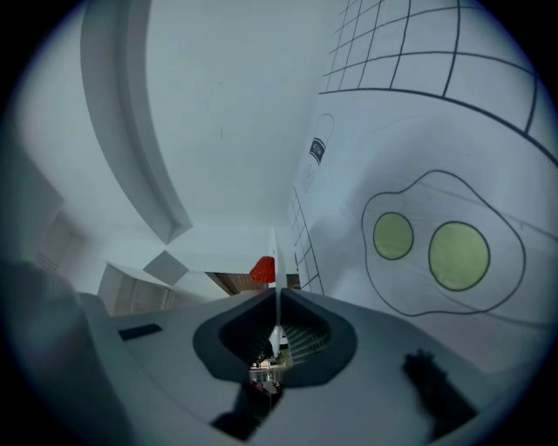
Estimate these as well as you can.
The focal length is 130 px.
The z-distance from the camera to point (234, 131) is forty centimetres.
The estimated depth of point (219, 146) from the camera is forty-three centimetres.
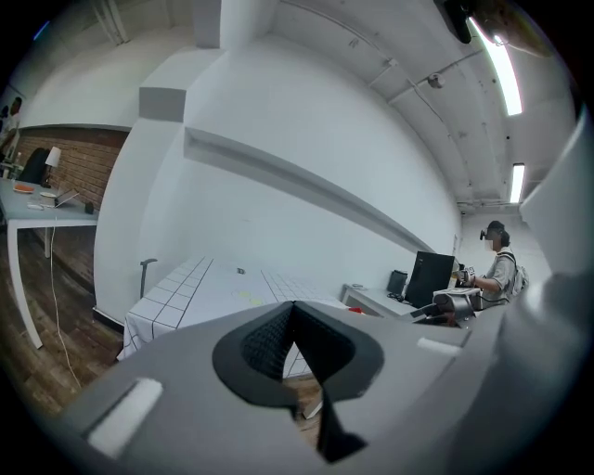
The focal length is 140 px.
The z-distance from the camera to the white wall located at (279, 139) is seventy-nine centimetres.
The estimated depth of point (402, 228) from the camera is one hundred thirty-six centimetres.
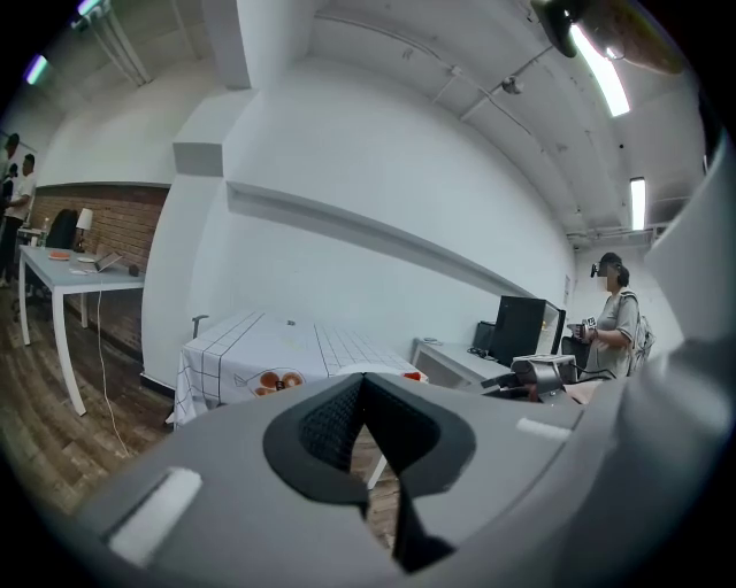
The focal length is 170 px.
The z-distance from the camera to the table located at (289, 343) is fifty-nine centimetres.
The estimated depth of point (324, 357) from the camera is fifty-six centimetres.
